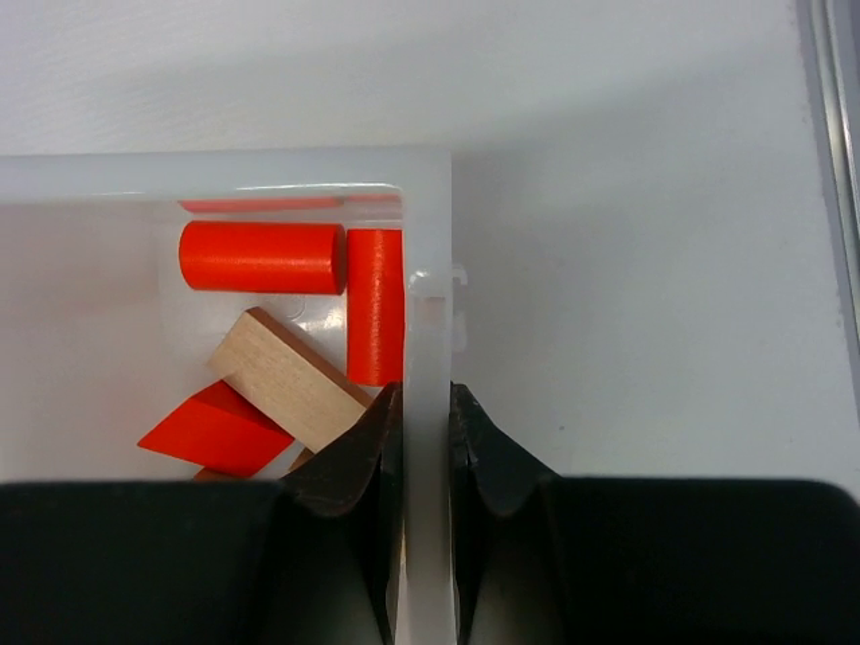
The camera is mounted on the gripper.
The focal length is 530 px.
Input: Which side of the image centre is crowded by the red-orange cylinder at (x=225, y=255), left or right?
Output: left
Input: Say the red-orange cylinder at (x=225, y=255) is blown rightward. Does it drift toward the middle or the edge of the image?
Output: the middle
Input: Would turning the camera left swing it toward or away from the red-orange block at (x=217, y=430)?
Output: toward
